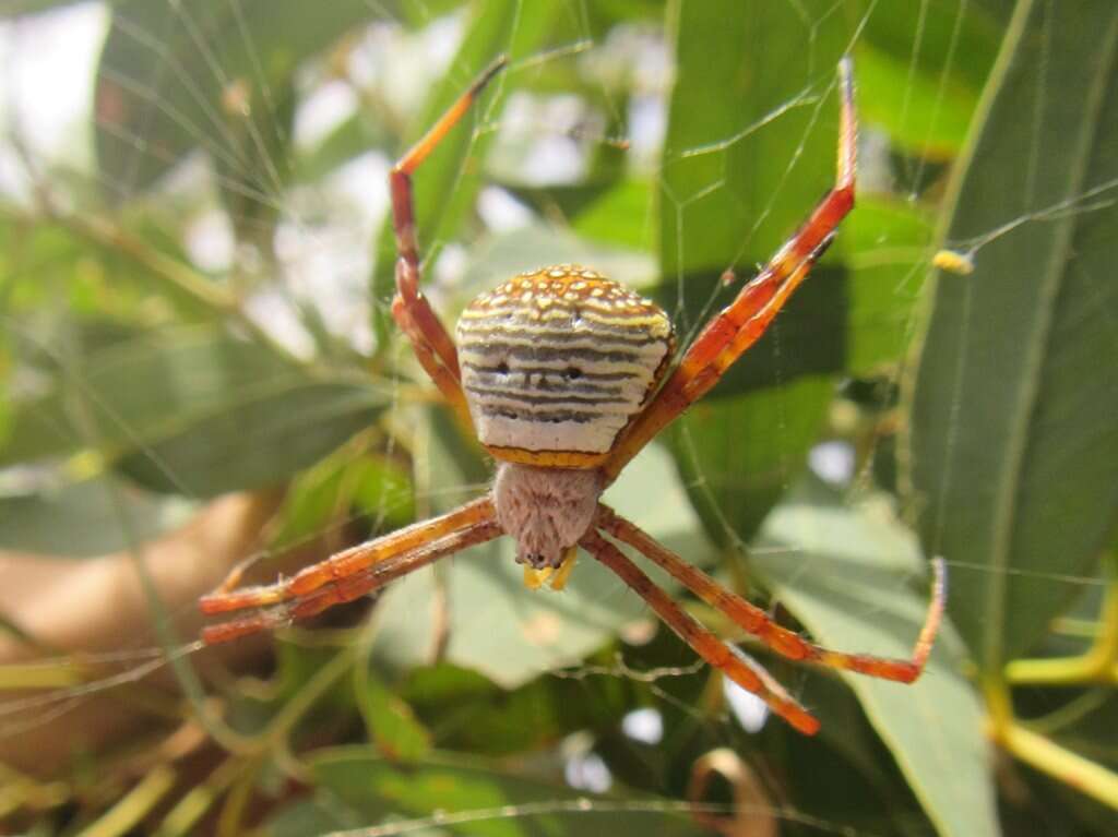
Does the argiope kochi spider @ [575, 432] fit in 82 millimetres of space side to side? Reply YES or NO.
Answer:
YES
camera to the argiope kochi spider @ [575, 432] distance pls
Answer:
Roughly 3.3 inches from the viewpoint.
